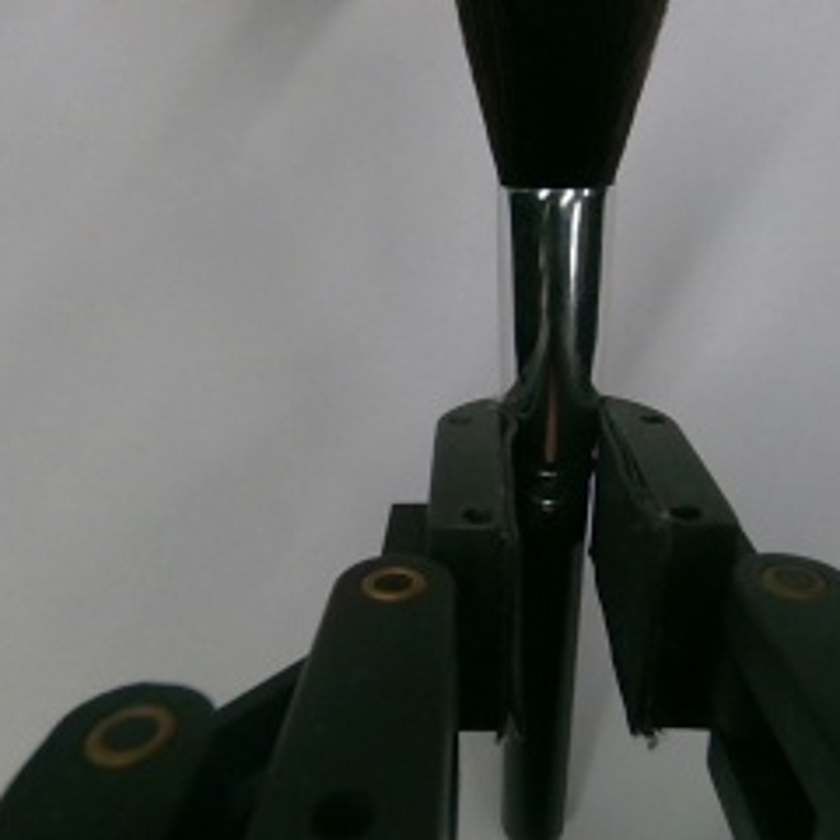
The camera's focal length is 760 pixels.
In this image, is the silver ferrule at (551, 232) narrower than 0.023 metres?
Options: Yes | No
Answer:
Yes
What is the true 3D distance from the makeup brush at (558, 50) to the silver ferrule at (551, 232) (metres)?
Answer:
0.017 metres
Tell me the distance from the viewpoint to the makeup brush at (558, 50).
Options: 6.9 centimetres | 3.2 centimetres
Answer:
6.9 centimetres
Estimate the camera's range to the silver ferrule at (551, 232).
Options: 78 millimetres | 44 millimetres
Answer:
78 millimetres
